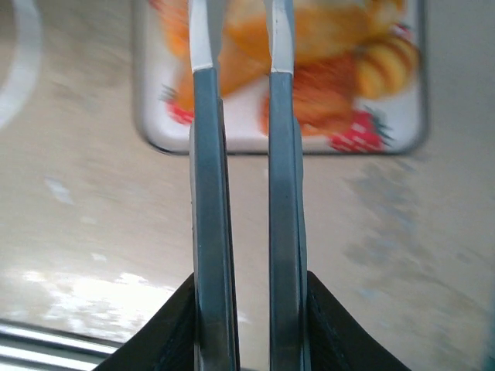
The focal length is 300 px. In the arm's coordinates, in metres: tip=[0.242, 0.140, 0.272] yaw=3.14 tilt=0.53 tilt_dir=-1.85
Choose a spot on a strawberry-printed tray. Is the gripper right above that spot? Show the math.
Strawberry-printed tray: pixel (385, 121)
Where the gripper would land: (252, 286)
Error right in the picture ≈ 0.215 m
Error up in the picture ≈ 0.118 m
Picture right, in the arm's axes = (cos(yaw), sin(yaw)) = (cos(3.14), sin(3.14)) = (-1.000, 0.002)
Picture up, in the arm's axes = (-sin(yaw), cos(yaw)) = (-0.002, -1.000)
Move = error right × picture right + error up × picture up = 0.215 × (-1.000, 0.002) + 0.118 × (-0.002, -1.000) = (-0.215, -0.118) m
Goal = tip + move = (0.242, 0.140) + (-0.215, -0.118) = (0.027, 0.022) m
Distance to move = √((-0.215)² + (-0.118)²) = 0.245 m
Lined up (within 0.02 m)? 0.245 ≥ 0.02, so no
